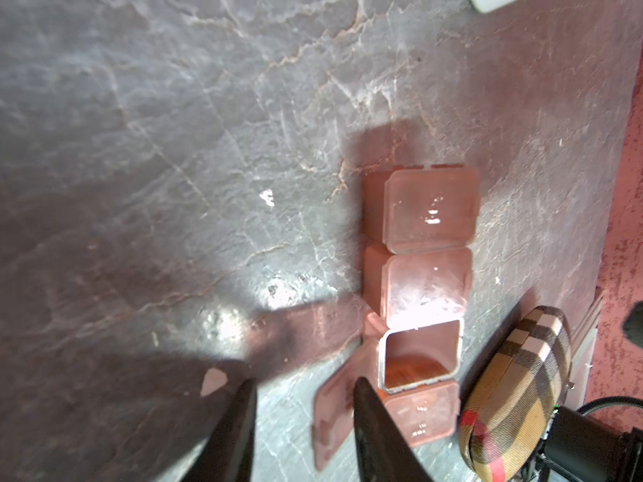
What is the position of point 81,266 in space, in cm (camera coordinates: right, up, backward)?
(-5.8, -0.6, -6.2)

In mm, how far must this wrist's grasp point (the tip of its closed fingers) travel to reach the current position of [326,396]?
32

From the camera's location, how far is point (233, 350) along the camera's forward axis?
0.091 meters

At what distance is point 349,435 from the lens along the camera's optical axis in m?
0.135

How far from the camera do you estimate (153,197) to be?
0.069m

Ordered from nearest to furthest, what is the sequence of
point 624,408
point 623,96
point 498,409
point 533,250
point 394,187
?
point 394,187 → point 498,409 → point 533,250 → point 623,96 → point 624,408

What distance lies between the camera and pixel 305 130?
93 mm

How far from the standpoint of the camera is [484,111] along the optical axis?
0.165 metres

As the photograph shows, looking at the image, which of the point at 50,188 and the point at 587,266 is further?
the point at 587,266

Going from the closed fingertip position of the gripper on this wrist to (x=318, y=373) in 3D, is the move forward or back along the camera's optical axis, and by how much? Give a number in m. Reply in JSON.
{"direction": "forward", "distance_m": 0.023}

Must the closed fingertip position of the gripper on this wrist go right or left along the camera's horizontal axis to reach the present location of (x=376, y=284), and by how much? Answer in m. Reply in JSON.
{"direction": "right", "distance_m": 0.028}

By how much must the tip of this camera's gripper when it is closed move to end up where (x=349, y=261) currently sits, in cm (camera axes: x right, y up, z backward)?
(1.8, 4.2, -2.3)

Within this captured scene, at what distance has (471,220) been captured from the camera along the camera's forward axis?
0.381 feet

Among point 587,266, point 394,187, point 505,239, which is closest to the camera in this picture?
point 394,187

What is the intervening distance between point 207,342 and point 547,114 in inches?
11.23

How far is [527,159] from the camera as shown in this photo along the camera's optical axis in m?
0.216

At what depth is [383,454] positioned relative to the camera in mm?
65

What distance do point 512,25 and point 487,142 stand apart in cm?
6.5

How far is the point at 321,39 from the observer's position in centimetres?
9.2

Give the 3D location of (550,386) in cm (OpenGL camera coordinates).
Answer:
(17.9, -10.7, -22.5)

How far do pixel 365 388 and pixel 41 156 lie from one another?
0.101 metres

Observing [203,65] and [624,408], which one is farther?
[624,408]

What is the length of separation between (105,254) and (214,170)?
3.4 centimetres

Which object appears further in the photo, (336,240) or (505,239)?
(505,239)

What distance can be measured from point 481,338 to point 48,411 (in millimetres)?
250

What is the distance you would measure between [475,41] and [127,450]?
21.9cm

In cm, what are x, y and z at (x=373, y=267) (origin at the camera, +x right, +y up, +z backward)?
(2.1, -1.0, -11.3)
